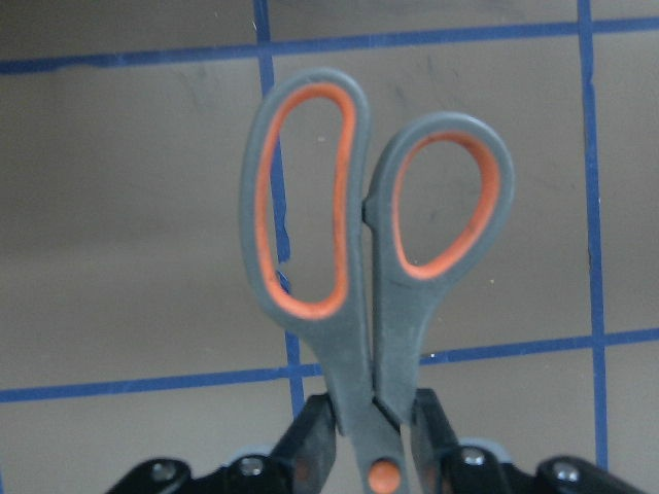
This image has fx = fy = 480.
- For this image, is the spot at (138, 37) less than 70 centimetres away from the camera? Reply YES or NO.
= YES
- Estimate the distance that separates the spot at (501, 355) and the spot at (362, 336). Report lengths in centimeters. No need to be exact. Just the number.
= 27
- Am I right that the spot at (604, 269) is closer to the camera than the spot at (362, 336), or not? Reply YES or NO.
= NO
